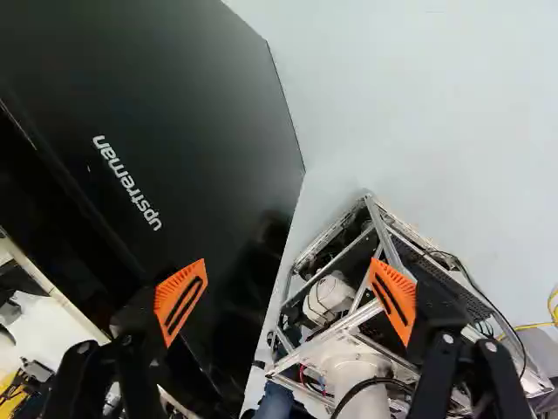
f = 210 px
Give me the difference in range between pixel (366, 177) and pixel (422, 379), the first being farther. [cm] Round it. 75cm.
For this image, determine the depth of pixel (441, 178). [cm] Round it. 79cm.
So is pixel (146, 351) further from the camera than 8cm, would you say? Yes.
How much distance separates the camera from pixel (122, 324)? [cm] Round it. 10cm.
